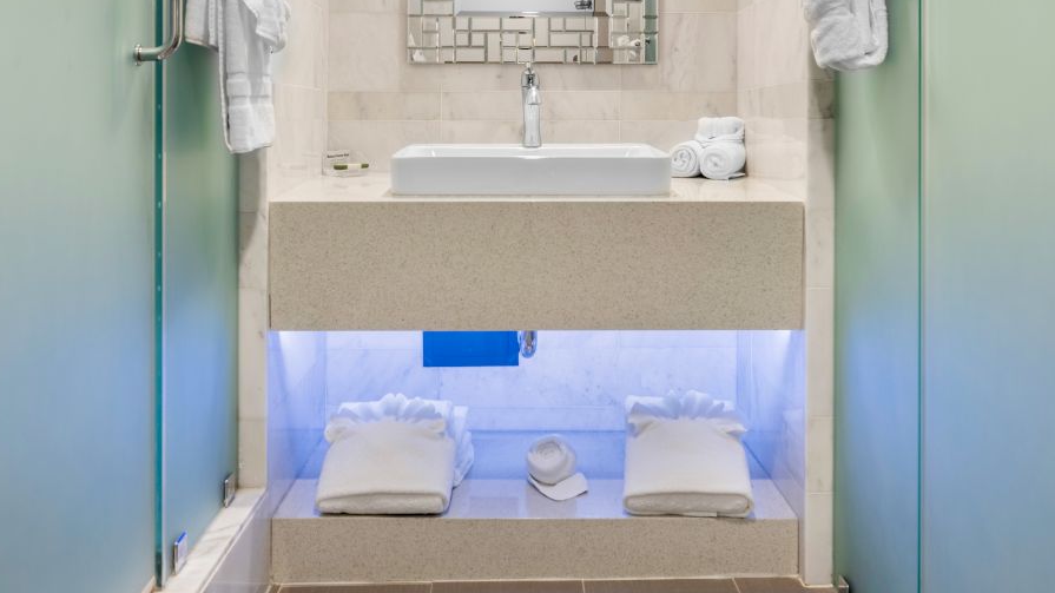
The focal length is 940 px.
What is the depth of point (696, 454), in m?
2.174
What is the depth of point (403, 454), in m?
2.172
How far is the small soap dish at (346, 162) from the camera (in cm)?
257.6
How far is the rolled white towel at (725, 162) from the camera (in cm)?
242.8
